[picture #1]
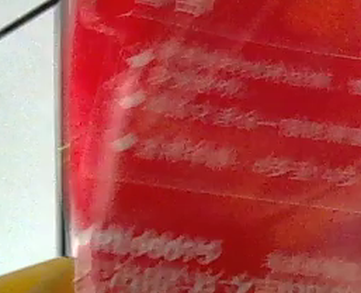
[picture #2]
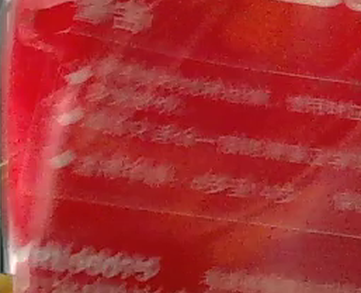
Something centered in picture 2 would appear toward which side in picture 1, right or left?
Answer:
Right.
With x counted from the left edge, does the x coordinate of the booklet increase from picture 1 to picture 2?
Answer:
No.
